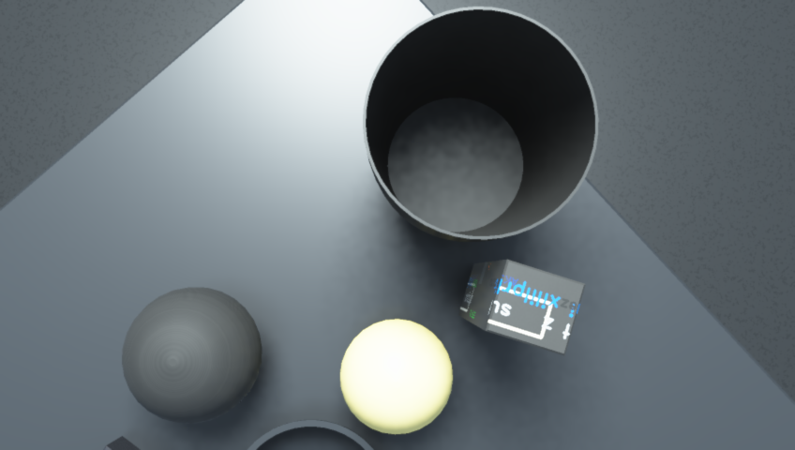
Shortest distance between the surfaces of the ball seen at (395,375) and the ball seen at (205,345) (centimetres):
4
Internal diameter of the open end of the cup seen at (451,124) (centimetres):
9
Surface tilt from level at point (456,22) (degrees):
89
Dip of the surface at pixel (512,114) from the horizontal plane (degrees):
81
